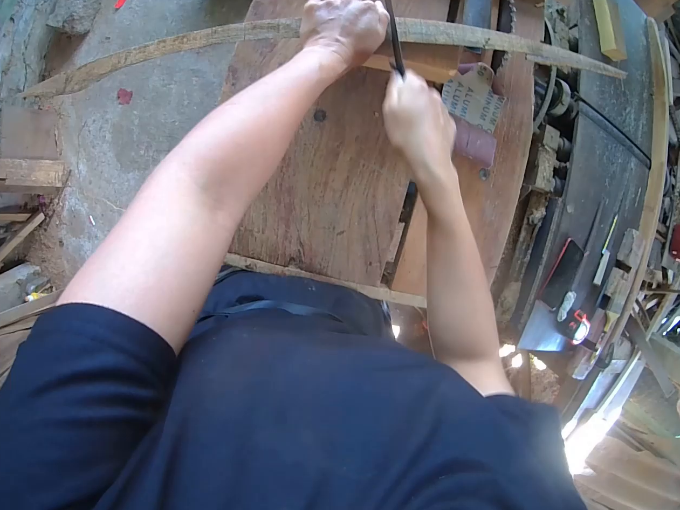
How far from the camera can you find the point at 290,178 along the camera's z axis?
42.3 cm

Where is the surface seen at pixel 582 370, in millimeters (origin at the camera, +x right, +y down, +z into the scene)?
(614, 303, 640)

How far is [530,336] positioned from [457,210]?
1.625ft

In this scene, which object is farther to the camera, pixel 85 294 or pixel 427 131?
pixel 427 131

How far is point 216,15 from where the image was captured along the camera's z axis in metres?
1.026

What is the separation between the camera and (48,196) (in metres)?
1.033

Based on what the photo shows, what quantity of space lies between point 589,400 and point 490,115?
1276 millimetres

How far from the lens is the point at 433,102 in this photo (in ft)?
1.007

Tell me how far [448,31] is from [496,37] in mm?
77

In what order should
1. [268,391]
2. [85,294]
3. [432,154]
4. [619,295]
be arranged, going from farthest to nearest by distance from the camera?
1. [619,295]
2. [432,154]
3. [268,391]
4. [85,294]

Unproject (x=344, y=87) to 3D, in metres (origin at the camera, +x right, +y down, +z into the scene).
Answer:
(0.007, -0.225, 0.406)

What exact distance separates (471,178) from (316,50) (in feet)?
0.957

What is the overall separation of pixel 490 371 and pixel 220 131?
313mm

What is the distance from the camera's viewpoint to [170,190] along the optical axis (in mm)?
164

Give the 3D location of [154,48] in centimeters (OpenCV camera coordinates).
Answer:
(-22.2, -24.4, 29.4)

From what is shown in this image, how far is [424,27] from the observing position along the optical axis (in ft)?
1.085

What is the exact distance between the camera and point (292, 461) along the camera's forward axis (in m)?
0.127

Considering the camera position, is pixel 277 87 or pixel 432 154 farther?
pixel 432 154

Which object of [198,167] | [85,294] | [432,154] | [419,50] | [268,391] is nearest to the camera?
[85,294]

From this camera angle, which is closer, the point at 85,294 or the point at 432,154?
the point at 85,294

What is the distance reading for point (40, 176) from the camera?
0.954 metres

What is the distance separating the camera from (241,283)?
1.307 ft

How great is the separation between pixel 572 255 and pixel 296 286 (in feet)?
1.898
